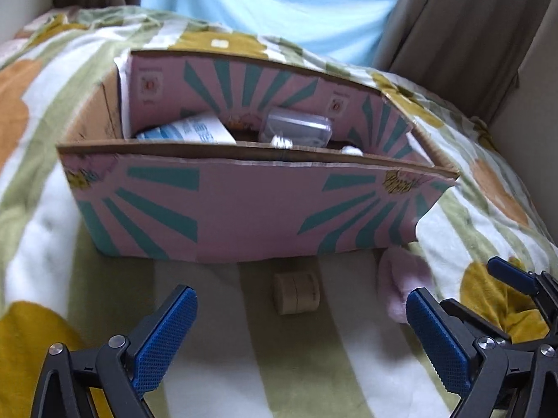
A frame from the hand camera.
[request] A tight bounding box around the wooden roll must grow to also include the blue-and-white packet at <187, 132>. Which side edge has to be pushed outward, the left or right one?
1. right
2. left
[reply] 2.
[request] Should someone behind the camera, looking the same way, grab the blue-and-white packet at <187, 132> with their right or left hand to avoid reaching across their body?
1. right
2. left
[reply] 2.
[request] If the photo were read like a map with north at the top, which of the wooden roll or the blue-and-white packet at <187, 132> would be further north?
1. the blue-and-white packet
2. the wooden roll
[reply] 1.
